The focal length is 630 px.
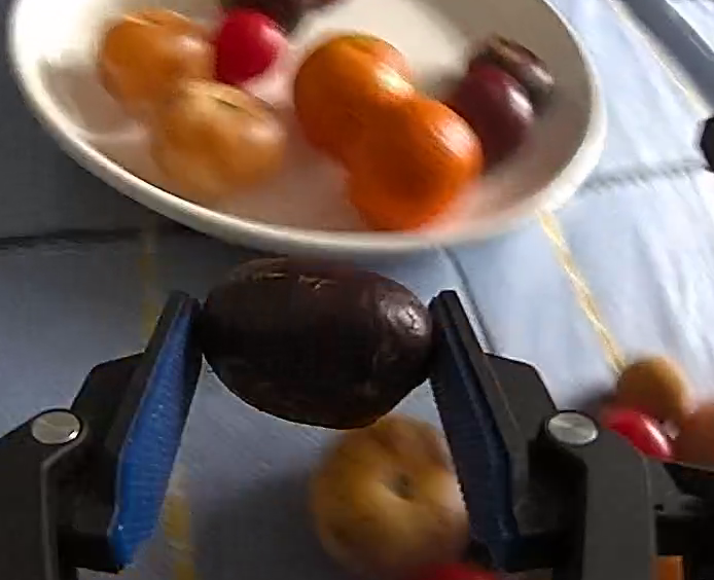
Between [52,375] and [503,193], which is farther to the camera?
[503,193]

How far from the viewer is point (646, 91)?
0.330m

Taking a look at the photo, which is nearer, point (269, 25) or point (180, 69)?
point (180, 69)

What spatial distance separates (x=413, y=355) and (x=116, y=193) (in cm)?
14.8

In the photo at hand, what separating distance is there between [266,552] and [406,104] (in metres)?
0.140

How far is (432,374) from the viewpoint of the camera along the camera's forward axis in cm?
11.6

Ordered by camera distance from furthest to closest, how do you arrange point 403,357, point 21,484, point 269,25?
1. point 269,25
2. point 403,357
3. point 21,484

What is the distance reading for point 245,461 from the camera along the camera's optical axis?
6.95 inches

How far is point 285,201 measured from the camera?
0.217 meters

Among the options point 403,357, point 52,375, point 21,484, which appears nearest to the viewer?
point 21,484

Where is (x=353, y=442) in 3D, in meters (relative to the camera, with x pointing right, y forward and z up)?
(-0.001, 0.158, -0.039)

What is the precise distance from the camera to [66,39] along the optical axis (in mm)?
226

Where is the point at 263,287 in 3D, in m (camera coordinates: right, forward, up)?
(-0.016, 0.110, 0.000)

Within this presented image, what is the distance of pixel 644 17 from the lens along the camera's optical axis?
1.247ft

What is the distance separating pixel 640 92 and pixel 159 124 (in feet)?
0.901

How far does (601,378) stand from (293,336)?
0.149 meters

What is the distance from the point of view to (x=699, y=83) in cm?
34.7

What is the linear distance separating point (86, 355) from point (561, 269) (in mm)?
174

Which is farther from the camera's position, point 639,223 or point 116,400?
point 639,223

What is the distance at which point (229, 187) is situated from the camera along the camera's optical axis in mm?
195

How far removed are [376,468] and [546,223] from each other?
0.464ft

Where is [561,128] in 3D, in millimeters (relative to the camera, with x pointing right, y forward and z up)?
(87, 252, 65)

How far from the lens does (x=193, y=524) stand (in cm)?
16.3
